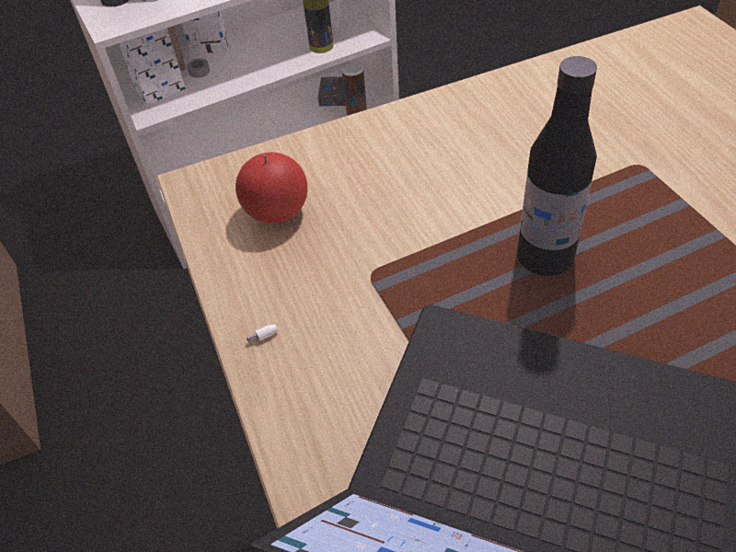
How much distance separates the camera from the surface at (40,296)?
1.85 m.
Tell me how far into the scene the surface at (576,276) sits, measured from the camera.
0.76 m.
What's the camera's distance to the laptop at (533,452)?
0.62 m.
How far off is the plug at (263,333) from whoever took this picture?
0.73 m.
Tell me the distance between the camera and the surface at (728,132).
0.89 m.
Please tell me whether the bottle at (559,175) or the surface at (270,131) is farther from the camera.
The surface at (270,131).
I want to know how far the surface at (558,343) is from the camera.
0.69 m.
